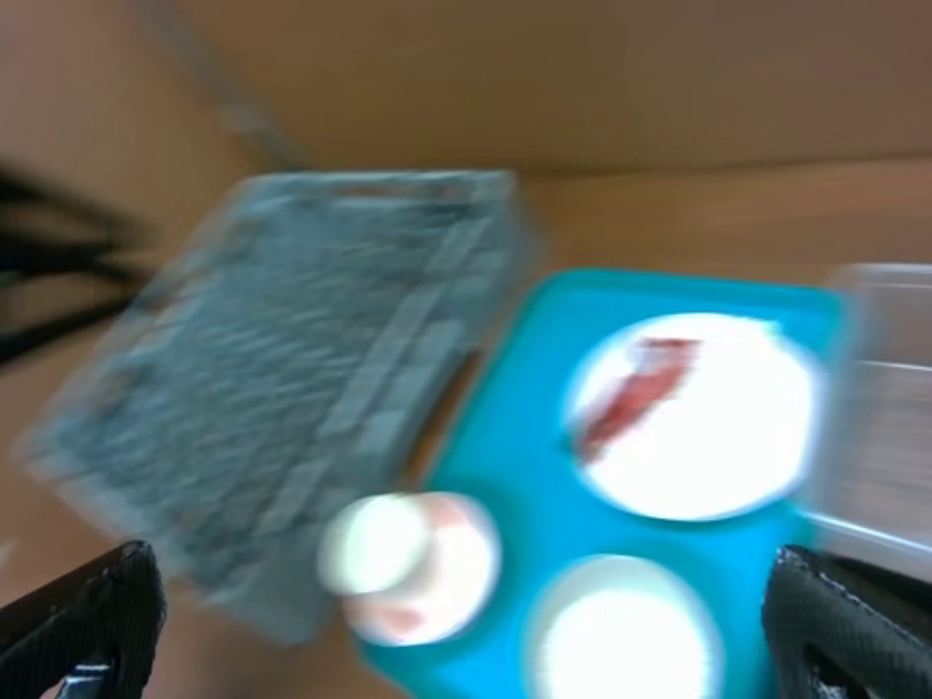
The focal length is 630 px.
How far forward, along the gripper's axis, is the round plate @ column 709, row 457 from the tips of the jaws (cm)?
Around 33.1 cm to go.
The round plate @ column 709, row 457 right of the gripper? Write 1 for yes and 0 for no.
1
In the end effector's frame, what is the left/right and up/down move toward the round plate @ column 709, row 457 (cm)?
Go 18.8 cm right and 20.5 cm down.
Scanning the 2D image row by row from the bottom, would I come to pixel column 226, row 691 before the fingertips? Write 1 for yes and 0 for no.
1.
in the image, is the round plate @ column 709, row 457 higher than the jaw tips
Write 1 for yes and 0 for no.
1.
